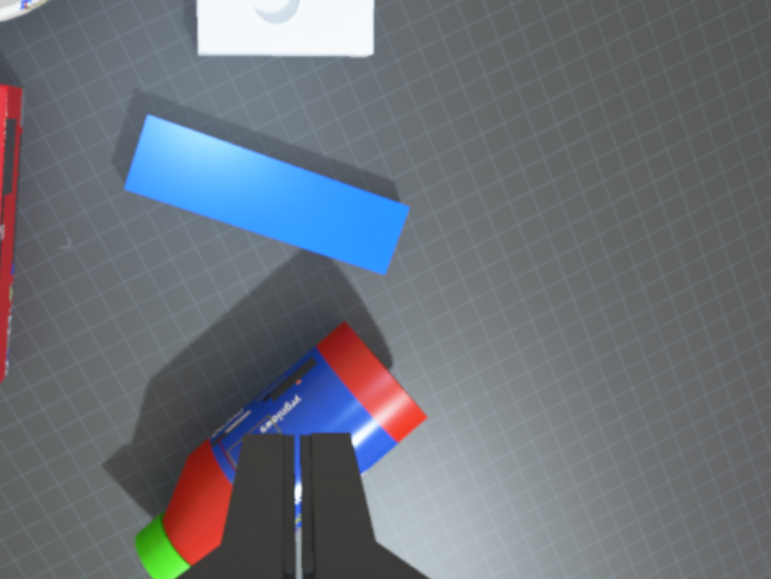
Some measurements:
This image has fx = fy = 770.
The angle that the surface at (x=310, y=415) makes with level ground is 35°.
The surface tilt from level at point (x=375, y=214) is 0°.
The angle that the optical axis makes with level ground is 71°.
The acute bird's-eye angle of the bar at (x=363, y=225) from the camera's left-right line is 21°.
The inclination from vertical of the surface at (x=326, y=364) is 28°.
